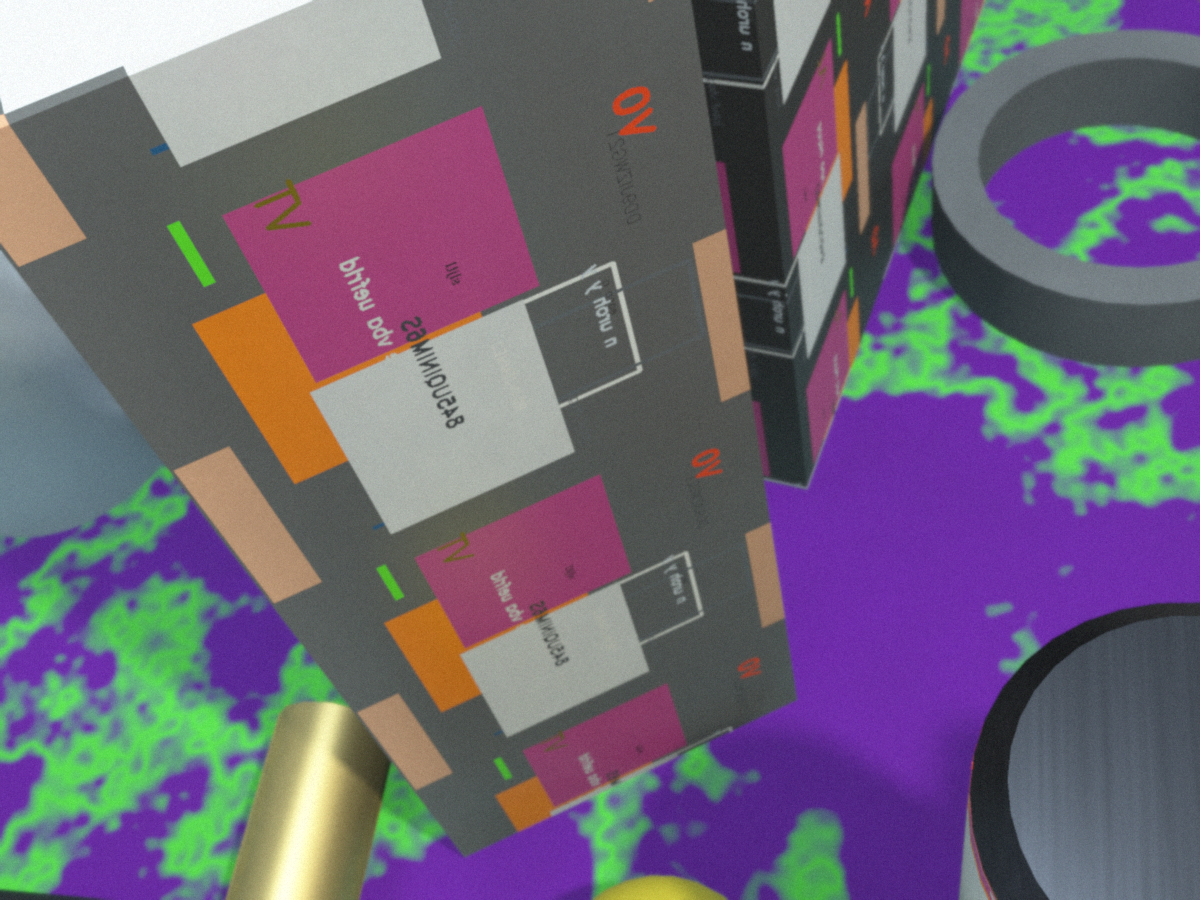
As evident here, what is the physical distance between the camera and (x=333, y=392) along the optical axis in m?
0.183

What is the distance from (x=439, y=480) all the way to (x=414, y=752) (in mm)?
77

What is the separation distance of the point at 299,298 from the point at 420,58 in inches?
1.37

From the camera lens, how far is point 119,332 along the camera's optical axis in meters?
0.163

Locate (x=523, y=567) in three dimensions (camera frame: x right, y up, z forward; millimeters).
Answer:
(-13, -20, 230)

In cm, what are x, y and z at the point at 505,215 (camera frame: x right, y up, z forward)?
(-1.2, 2.9, 17.3)

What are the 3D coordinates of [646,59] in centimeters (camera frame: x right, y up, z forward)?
(0.5, 4.6, 16.3)

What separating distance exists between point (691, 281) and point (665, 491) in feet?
0.154

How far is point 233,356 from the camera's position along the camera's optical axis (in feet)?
0.565

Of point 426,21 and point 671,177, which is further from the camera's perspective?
point 671,177

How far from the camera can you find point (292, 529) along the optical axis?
20.1 centimetres

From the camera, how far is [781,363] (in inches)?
11.95

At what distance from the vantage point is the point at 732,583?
0.857ft

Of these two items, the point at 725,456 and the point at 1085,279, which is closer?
the point at 725,456

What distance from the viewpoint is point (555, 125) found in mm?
165

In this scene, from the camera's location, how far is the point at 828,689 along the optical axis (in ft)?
1.021

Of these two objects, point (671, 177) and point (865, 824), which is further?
point (865, 824)

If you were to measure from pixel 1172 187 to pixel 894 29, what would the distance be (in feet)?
0.345

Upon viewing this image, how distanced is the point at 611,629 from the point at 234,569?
14.2cm

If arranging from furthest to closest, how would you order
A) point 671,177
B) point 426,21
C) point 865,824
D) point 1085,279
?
point 1085,279 > point 865,824 > point 671,177 > point 426,21

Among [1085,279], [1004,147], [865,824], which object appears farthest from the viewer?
[1004,147]

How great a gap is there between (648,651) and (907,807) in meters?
0.071

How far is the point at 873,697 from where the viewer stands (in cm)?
30.8
